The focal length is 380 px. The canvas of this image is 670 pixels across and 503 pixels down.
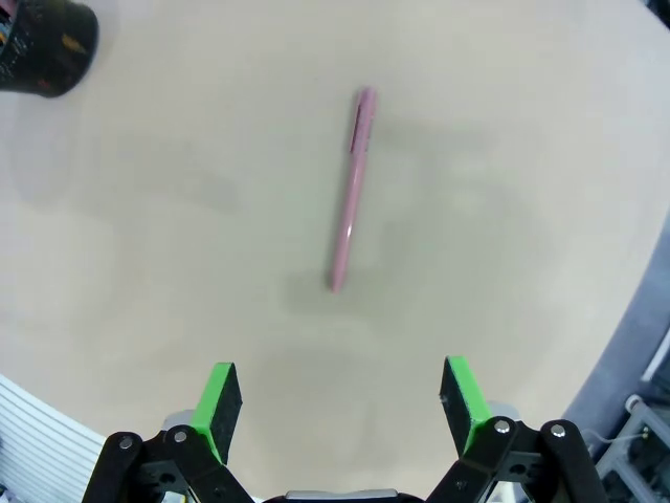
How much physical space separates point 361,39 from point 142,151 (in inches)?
6.71

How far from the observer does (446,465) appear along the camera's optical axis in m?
0.321

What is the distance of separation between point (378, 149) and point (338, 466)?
0.276 m

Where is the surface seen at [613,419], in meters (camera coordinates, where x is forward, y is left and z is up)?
(1.492, -1.471, -0.836)

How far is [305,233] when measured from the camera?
0.848ft

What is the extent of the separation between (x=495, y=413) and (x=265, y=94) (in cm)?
22.4

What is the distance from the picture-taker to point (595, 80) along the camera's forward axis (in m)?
0.227

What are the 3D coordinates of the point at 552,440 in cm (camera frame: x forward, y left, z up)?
(8.2, -5.8, -4.8)

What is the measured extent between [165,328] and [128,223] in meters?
0.087

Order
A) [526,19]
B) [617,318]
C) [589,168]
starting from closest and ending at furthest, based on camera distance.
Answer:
1. [526,19]
2. [589,168]
3. [617,318]

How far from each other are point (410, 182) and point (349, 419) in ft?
0.648

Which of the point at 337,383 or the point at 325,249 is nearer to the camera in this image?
the point at 325,249

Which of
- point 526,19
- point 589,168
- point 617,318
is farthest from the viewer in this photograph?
point 617,318

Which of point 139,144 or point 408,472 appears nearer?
point 139,144

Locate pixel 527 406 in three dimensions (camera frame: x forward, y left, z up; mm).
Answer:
(304, -178, -134)

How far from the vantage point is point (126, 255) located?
0.260 m

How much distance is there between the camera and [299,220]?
0.840 ft

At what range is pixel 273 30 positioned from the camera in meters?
0.220

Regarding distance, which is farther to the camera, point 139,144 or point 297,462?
point 297,462

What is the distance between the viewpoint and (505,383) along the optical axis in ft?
0.969

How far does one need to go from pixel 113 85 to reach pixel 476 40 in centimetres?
26.3

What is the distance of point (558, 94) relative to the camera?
9.11 inches

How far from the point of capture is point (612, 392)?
144.1 cm
